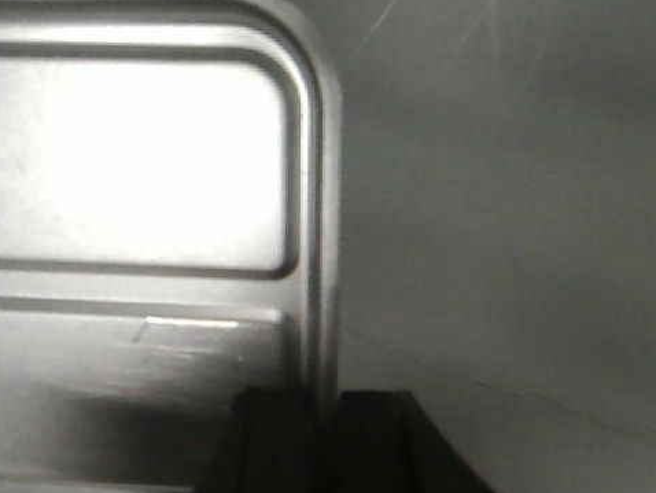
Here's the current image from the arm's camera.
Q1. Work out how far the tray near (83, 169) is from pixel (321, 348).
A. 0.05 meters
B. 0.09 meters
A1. A

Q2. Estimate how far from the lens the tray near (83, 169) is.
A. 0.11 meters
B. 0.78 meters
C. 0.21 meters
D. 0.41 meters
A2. A

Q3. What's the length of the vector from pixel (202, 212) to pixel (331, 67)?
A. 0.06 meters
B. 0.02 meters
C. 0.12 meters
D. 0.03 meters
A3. D

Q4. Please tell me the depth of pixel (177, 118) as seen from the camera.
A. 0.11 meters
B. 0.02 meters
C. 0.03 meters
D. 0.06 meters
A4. A

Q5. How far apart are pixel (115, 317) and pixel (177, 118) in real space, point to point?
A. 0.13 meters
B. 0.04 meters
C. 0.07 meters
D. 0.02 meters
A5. B

